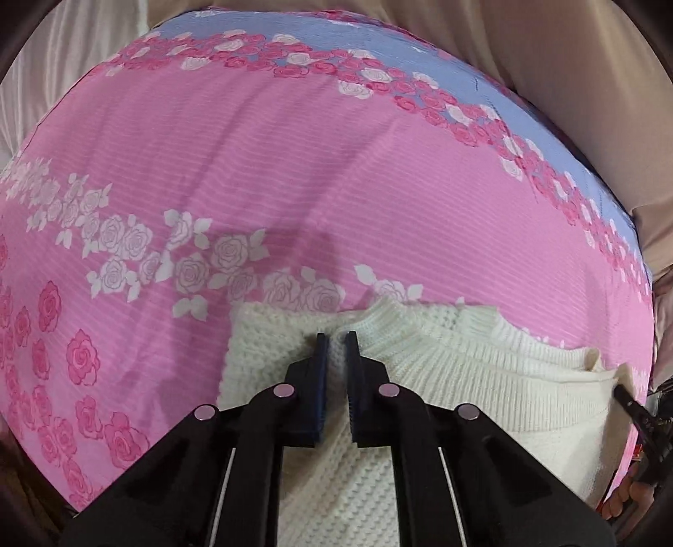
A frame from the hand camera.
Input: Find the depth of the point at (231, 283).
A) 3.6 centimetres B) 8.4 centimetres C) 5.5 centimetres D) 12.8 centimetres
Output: D
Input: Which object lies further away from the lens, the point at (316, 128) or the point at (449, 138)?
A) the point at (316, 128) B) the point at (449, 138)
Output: B
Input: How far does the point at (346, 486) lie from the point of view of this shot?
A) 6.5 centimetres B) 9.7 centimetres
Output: B
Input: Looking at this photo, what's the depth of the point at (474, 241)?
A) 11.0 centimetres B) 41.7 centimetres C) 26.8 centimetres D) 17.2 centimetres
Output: D
